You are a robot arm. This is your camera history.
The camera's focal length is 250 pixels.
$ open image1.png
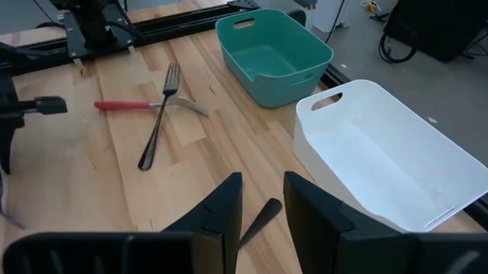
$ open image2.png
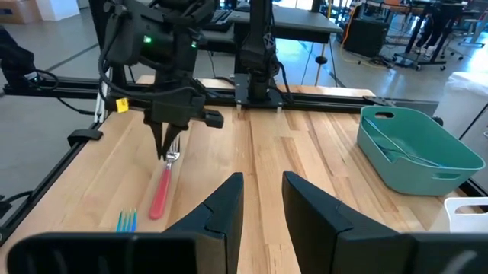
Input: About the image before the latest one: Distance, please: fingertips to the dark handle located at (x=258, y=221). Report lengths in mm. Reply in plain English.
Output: Estimated at 212 millimetres.
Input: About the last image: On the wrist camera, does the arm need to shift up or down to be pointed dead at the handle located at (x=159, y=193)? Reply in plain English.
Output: Down from the camera's view.
